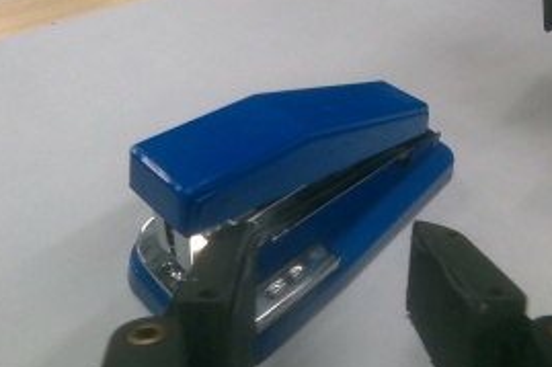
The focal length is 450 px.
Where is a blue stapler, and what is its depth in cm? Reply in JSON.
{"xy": [317, 165], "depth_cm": 12.6}
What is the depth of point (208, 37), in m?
0.254
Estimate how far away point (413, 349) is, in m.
0.139
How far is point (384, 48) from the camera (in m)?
0.265
